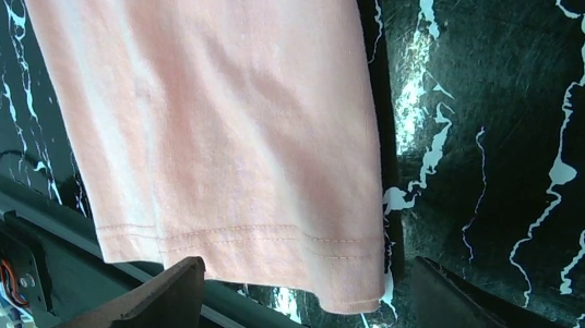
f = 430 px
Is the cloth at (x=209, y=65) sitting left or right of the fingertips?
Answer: Left, I think.
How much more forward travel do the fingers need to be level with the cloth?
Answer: The cloth is 3.4 inches ahead.
